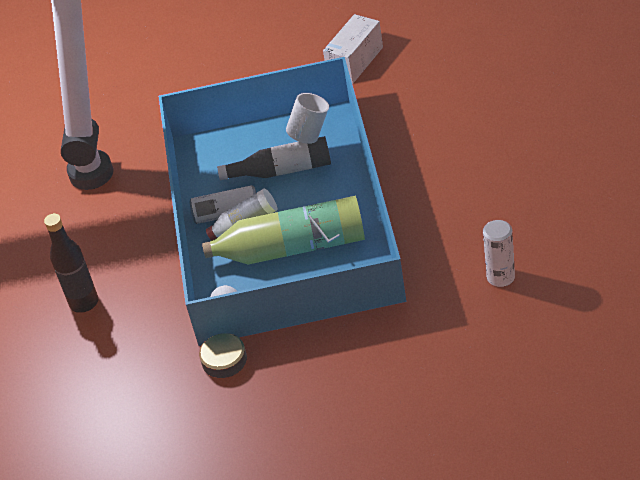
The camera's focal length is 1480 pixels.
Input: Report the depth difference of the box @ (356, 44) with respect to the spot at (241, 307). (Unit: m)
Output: 0.48
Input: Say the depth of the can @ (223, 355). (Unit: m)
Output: 2.70
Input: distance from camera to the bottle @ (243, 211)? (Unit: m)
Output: 2.90
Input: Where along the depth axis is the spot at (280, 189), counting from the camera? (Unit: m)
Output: 3.03
